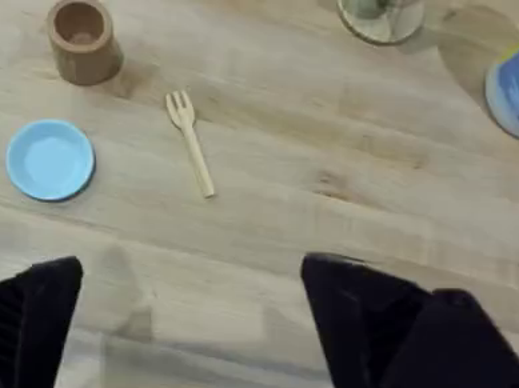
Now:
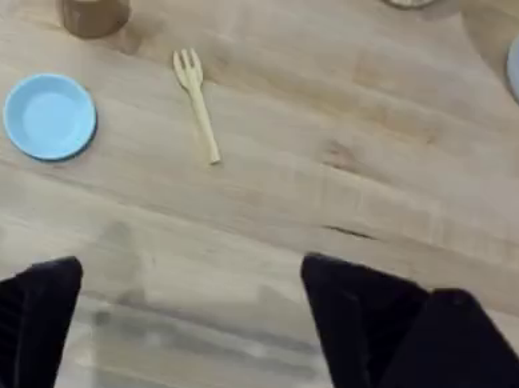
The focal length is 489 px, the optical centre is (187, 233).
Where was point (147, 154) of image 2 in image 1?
[144, 190]
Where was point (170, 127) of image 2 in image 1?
[165, 164]
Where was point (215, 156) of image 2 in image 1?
[210, 190]
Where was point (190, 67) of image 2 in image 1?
[182, 107]
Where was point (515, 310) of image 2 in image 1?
[515, 327]
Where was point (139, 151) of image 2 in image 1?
[137, 188]
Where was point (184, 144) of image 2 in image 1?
[180, 180]
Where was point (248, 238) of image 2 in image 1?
[246, 267]
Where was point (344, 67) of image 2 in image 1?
[329, 100]
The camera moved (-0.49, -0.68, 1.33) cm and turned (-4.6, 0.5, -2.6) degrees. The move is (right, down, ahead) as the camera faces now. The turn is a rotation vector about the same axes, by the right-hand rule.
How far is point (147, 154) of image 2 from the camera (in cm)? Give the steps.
Match in image 1: (144, 190)
Lens distortion: small
Without the rotation = (144, 190) rotated by (4.6, -0.5, 2.6) degrees = (142, 148)
Shift in y = 148 − 154 = -6 px, too small to triangulate
Depth ≈ 44.9 cm
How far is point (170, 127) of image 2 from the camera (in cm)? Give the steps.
Match in image 1: (165, 164)
Lens distortion: small
Without the rotation = (165, 164) rotated by (4.6, -0.5, 2.6) degrees = (164, 122)
Shift in x = 164 − 170 = -6 px, too small to triangulate
Depth ≈ 45.5 cm
